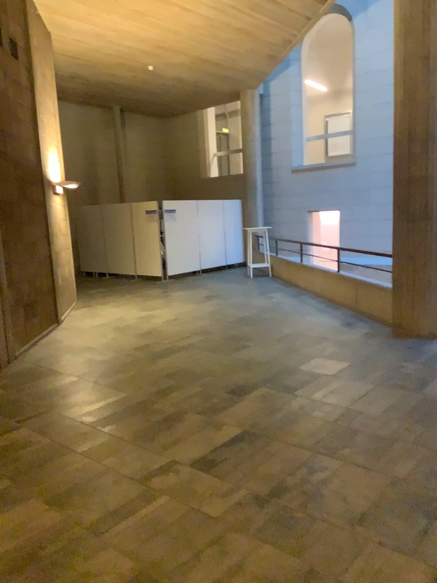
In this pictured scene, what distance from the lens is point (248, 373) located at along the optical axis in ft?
14.9

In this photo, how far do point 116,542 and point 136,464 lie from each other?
2.32ft

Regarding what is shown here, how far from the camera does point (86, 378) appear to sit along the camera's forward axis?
4.59 meters

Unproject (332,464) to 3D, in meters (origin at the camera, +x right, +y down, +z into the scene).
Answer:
(0.69, 1.07, 2.87)

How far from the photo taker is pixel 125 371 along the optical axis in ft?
15.6

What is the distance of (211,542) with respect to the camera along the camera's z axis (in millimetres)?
2242

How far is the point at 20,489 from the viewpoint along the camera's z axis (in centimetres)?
275

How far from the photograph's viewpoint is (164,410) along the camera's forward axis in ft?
12.5

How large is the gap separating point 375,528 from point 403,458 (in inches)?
28.2

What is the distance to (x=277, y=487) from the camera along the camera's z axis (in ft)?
8.71

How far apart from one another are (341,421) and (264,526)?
130cm

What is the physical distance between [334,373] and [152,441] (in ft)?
6.34

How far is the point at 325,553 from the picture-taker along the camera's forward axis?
2141 millimetres

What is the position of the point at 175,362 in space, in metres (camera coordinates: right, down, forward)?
(-0.44, 0.79, 4.94)

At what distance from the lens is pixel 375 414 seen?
351cm

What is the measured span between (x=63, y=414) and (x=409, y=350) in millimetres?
3406

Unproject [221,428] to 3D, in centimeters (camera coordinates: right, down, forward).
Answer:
(2, 102, 344)
